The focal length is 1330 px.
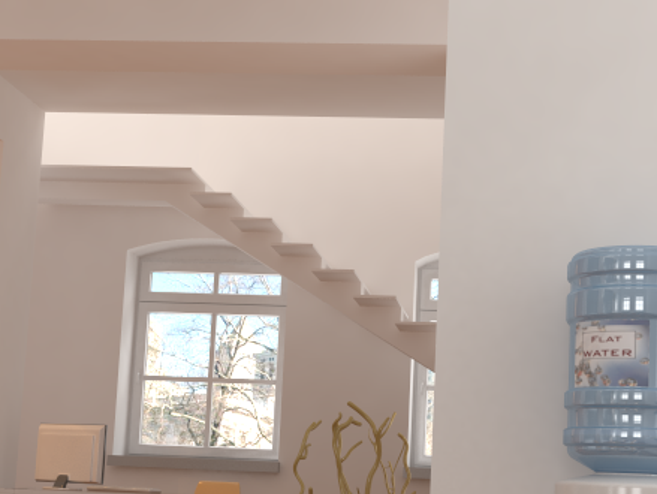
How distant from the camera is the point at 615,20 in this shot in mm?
3852

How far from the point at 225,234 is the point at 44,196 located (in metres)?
1.42

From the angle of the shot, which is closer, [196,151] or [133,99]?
[133,99]

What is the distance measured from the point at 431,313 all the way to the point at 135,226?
2456 mm

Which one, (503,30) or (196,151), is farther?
(196,151)

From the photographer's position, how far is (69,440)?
850 cm

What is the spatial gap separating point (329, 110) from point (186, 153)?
1.93 metres

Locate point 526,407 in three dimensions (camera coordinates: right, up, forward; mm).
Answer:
(554, -451, 3685)

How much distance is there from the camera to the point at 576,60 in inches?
151

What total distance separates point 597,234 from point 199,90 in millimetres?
5462

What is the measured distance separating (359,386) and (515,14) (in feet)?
21.4

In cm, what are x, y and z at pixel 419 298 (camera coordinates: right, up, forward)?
(73, -41, 1059)

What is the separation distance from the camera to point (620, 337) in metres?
3.27

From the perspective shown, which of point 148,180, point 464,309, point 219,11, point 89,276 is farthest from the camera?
point 89,276

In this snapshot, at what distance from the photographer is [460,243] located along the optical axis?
3.79m

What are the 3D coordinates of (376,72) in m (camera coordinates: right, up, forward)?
(0.25, 0.91, 6.96)

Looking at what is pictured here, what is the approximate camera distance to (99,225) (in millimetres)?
10697

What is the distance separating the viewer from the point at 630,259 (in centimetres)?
328

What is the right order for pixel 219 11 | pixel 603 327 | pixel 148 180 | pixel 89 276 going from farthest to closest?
pixel 89 276 → pixel 148 180 → pixel 219 11 → pixel 603 327

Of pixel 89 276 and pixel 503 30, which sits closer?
pixel 503 30

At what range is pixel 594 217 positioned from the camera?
12.3 feet

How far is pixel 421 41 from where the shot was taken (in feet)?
21.3

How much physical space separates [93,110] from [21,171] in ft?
2.29
